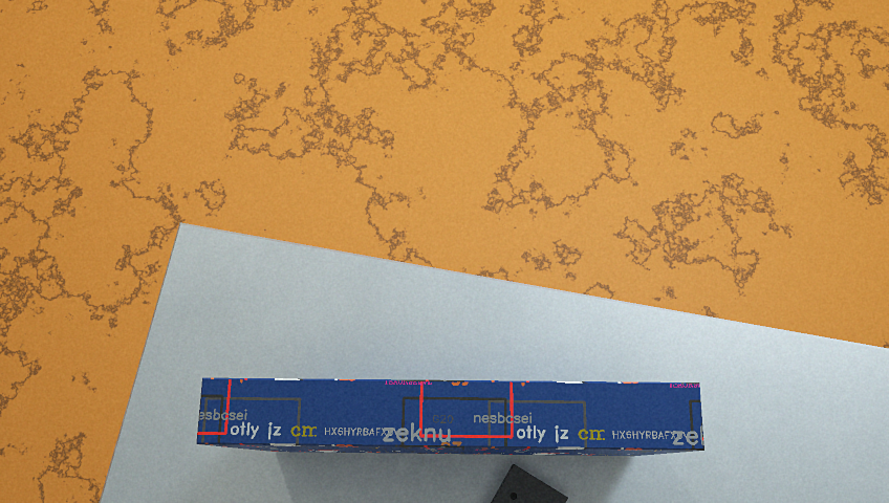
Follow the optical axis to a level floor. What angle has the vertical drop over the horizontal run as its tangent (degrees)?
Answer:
75 deg
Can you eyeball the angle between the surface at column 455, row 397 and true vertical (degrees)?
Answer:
90 deg
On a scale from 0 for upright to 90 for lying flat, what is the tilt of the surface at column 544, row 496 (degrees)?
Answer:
90 deg
